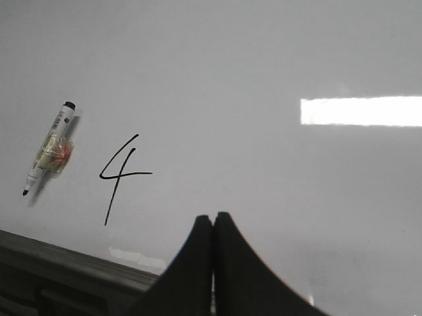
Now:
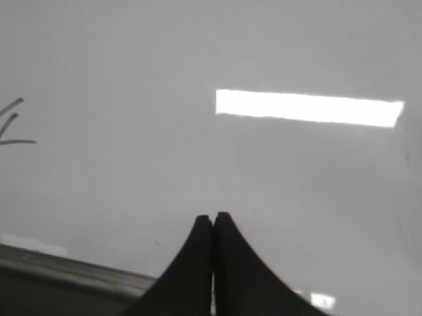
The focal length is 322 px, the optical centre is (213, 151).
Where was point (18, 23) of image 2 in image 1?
[130, 68]
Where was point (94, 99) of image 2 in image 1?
[197, 131]
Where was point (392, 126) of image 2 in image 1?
out of view
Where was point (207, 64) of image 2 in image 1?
[303, 88]
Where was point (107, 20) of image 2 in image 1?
[204, 57]
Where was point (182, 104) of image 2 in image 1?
[280, 130]
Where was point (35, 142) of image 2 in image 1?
[151, 173]
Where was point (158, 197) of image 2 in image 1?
[263, 223]
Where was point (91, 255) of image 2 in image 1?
hidden
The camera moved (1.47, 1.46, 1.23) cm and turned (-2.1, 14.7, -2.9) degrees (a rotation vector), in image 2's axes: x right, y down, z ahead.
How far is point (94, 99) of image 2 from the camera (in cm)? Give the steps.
Same point in image 1: (197, 131)
Lens distortion: small
With the camera's turn undone = (197, 131) rotated by (2.1, -14.7, 2.9) degrees = (112, 115)
Shift in x = 112 - 94 = 18 px
Pixels from centre = 112 - 213 = -101 px
Depth = (focal length * move right - pixels from centre * move ahead) / shift = (322 * 1.47 - (-101) * 1.23) / 18 = (473.34 - (-124.23)) / 18 = 597.57 / 18 = 33.2 cm
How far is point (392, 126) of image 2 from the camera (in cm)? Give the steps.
Same point in image 1: out of view, so can't triangulate
Depth by eye: about 28.3 cm
